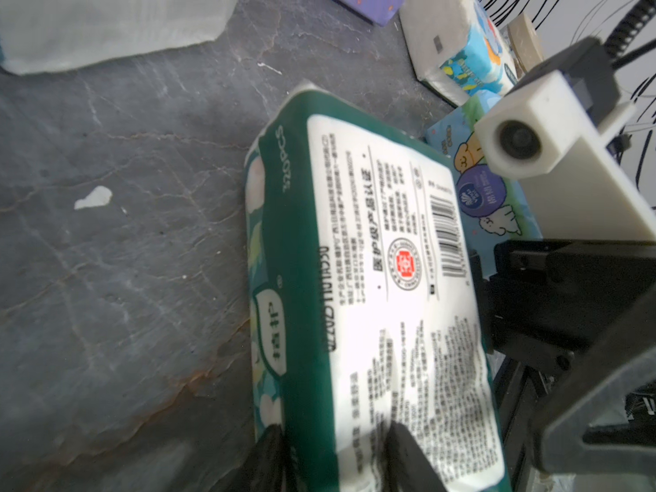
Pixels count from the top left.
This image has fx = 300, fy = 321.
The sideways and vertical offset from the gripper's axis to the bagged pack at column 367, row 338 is 0.9 centimeters to the right and 3.0 centimeters up.
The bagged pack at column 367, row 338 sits 3.2 centimeters from the gripper's fingertips.
